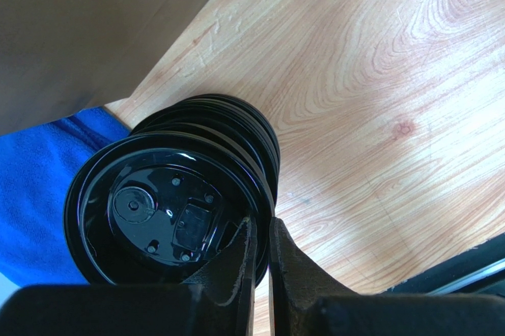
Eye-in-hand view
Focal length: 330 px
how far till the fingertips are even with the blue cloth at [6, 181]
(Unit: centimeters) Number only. 7.5
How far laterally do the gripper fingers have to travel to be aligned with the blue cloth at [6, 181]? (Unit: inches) left 7.6
